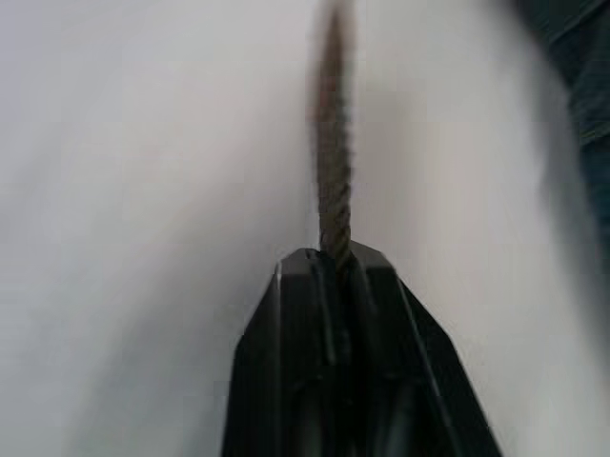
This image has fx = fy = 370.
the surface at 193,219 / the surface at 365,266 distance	71 mm
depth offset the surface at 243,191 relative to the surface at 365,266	52 mm
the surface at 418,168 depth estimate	123 mm
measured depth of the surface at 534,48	140 mm
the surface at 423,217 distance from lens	119 mm
